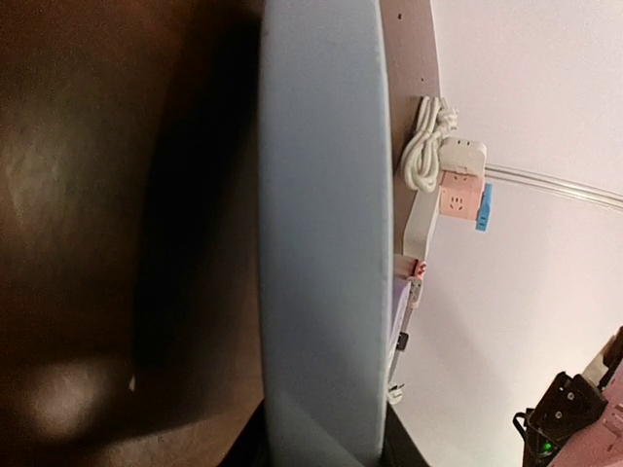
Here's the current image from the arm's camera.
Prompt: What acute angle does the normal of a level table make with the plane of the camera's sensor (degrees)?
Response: approximately 25 degrees

